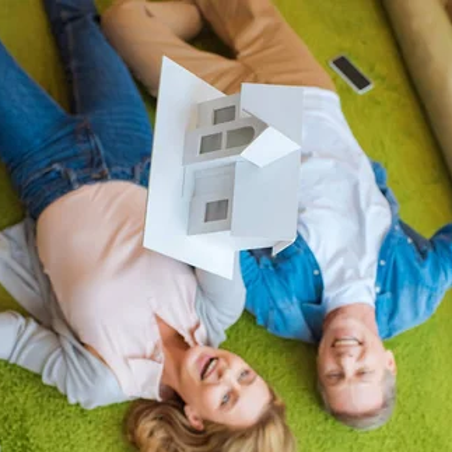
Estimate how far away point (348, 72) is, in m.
1.813
